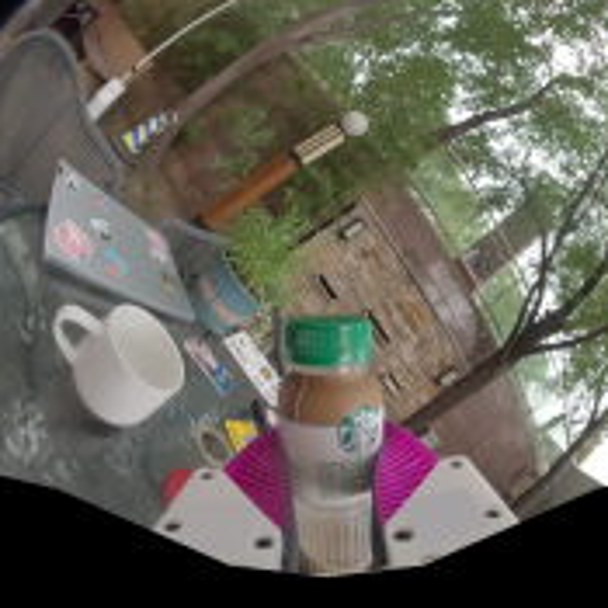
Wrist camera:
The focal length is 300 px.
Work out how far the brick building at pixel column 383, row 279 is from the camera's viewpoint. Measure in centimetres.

344.6 cm

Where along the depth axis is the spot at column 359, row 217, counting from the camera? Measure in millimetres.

3322 mm

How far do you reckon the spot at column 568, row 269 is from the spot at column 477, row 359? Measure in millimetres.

1950 mm

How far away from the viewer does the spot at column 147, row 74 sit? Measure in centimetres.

282.5 cm

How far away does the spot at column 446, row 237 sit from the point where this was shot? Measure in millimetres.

3444 mm

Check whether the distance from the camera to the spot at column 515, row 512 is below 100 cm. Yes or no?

no

